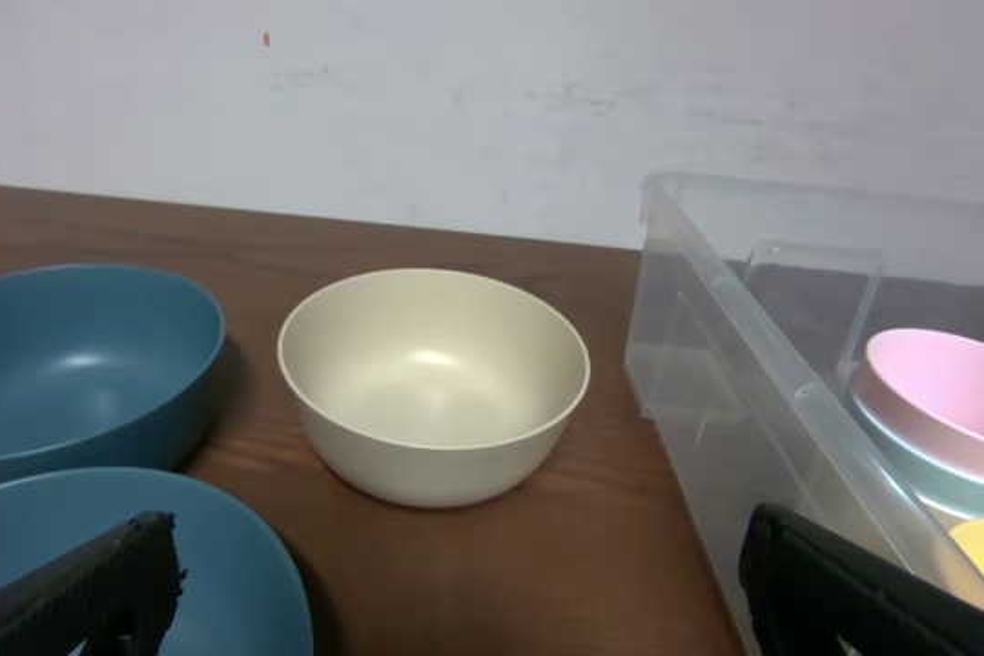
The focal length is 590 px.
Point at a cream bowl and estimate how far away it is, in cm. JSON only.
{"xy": [434, 363], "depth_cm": 39.9}
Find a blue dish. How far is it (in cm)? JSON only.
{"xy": [33, 374], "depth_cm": 35.7}
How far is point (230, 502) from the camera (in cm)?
21.8
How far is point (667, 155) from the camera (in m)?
0.562
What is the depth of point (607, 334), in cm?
47.0
